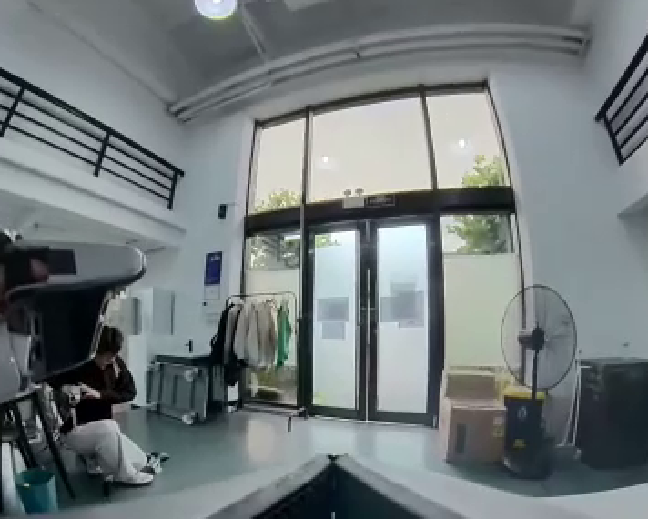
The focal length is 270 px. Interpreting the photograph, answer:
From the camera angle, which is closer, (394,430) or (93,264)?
(93,264)

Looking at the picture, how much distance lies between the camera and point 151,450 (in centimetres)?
187.8

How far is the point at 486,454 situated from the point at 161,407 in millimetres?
3864

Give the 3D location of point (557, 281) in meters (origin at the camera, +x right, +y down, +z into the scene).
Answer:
(2.442, 0.113, 2.338)

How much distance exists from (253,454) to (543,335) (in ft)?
8.69

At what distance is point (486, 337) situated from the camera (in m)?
2.71

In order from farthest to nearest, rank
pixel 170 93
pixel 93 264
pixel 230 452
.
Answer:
pixel 170 93 → pixel 230 452 → pixel 93 264

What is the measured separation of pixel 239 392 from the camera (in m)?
3.50

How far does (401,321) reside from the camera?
10.275 feet

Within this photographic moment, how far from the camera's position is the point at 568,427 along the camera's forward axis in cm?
158.8

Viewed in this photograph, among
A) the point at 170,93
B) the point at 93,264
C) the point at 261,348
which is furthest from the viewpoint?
the point at 170,93

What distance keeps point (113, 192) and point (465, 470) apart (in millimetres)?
4953

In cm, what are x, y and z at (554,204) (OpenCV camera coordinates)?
(251.6, -72.7, 253.2)

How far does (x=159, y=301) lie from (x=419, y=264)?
3798 mm

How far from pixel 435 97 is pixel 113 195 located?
4616 mm

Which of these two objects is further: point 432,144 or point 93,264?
point 432,144

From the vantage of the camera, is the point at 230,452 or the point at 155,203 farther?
the point at 155,203

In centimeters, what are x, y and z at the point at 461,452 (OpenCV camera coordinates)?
(113.2, 151.7, 169.5)

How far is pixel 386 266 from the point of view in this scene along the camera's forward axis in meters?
3.37

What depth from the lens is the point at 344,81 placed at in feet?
12.78

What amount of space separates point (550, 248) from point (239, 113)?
16.234ft

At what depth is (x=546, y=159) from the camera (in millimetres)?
2669

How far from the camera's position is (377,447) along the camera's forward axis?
7.009 feet
